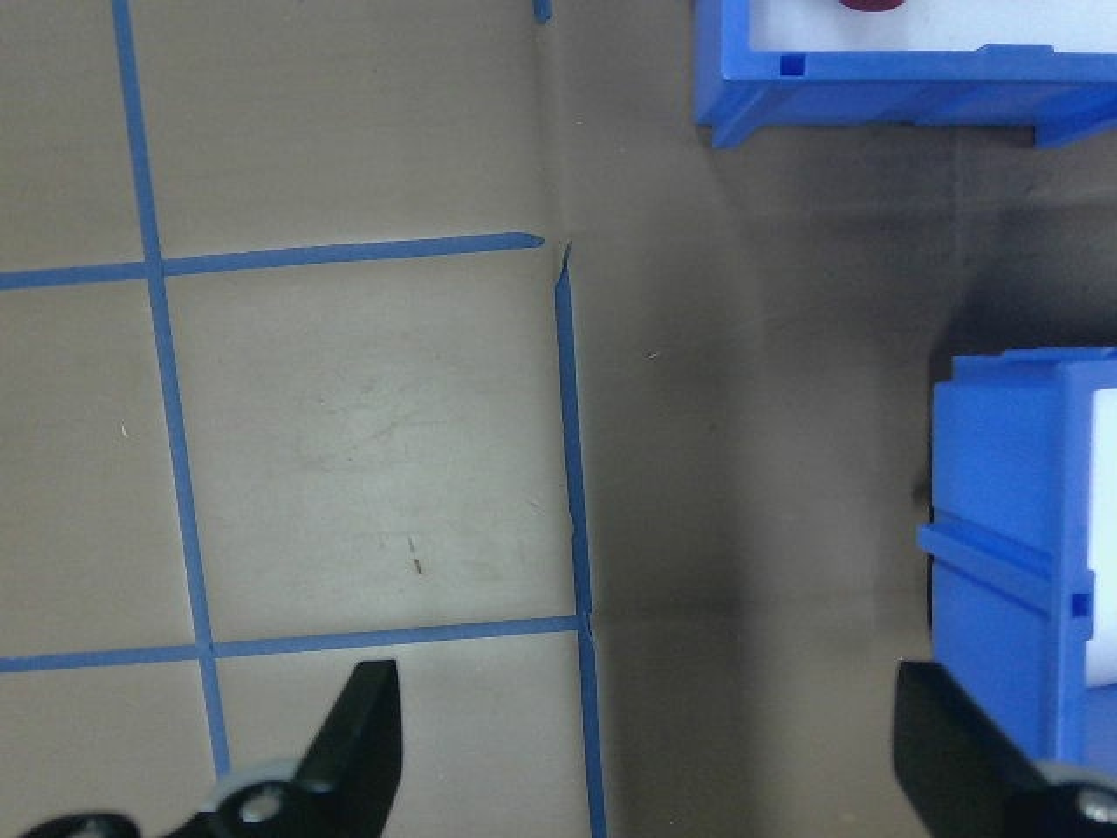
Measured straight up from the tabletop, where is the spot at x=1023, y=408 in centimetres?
11.1

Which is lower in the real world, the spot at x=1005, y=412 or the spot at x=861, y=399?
spot at x=861, y=399

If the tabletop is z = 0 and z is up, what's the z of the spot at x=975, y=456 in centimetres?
6.8

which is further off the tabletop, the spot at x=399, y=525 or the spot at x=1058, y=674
spot at x=1058, y=674

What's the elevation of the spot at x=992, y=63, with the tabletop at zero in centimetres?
13.1

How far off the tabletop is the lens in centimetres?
48.6

